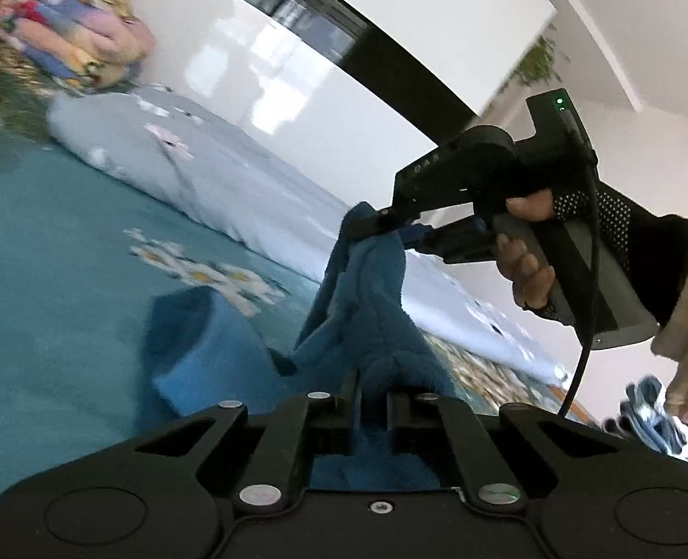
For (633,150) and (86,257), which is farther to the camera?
(633,150)

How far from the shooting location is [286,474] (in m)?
0.066

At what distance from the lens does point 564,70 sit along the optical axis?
261.3 cm

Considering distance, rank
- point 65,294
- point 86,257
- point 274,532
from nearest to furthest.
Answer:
point 274,532 < point 65,294 < point 86,257

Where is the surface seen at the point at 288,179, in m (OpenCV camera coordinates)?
(-0.169, -0.297, 1.192)

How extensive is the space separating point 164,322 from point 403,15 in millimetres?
1985

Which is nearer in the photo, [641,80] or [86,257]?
[86,257]

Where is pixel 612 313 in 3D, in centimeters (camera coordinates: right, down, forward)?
(13.7, 1.8, 17.7)

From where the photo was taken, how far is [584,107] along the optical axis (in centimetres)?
271.1

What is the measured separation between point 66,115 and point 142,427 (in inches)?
19.12

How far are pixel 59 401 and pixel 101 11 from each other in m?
0.998

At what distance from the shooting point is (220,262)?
1.739 ft

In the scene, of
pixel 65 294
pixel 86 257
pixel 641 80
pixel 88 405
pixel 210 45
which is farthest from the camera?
pixel 641 80

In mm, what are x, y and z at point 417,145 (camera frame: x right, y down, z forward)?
(377, -708, 2055)

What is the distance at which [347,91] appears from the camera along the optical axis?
71.91 inches

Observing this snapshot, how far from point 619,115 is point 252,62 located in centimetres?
262.8

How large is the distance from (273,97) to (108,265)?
161.6cm

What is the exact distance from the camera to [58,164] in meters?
0.432

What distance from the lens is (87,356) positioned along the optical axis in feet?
0.785

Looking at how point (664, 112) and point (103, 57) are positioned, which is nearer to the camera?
point (103, 57)

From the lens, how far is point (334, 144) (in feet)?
6.336

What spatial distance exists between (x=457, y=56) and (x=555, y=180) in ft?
6.721

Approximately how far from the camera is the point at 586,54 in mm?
2214
